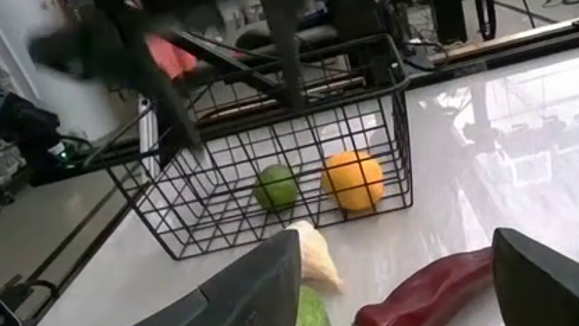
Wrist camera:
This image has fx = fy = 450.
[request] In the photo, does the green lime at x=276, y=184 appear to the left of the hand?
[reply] Yes.
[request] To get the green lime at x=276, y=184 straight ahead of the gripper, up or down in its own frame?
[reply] down
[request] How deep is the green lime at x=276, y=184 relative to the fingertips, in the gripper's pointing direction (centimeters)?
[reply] 32.3
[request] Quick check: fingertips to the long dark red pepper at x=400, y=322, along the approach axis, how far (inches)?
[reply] 4.6
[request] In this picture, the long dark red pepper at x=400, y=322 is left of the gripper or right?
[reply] right
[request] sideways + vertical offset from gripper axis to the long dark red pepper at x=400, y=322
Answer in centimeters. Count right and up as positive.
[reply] [1.5, -11.6]
